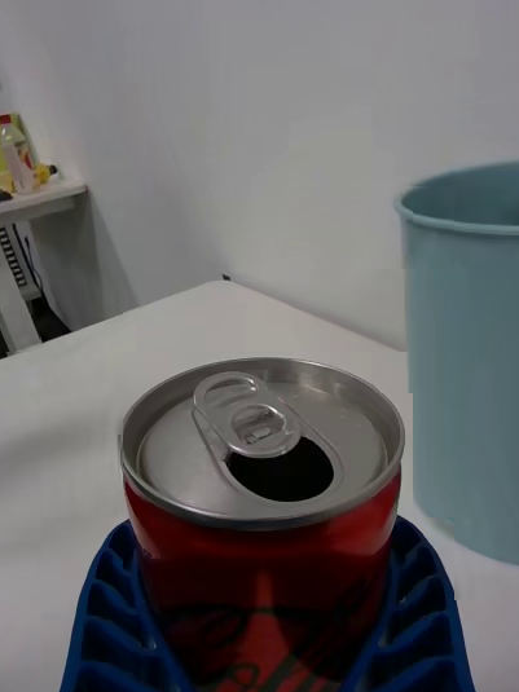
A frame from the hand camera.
**Question:** How far does the surface at (475,167) sit from the bottle at (16,157)? Use millimetres.
**Answer:** 1384 millimeters

**Question:** how far away is the surface at (43,74) from the camera in this shot
Use millimetres.
**Answer:** 1400 millimeters

**Question:** Let me know the depth of the bottle at (16,157). Use millimetres.
**Answer:** 1395 millimeters

**Question:** how far the surface at (71,155) from the surface at (500,124)
Use millimetres.
**Answer:** 1362 millimeters

**Question:** Next: the surface at (71,155) or the surface at (475,167), which is closer to the camera?
**Answer:** the surface at (475,167)

**Question:** I want to know how far the surface at (474,305) is from the camera. Use millimetres.
**Answer:** 254 millimeters

**Question:** What's the depth of the surface at (93,202) in this frame? Use millimetres.
**Answer:** 1480 millimeters

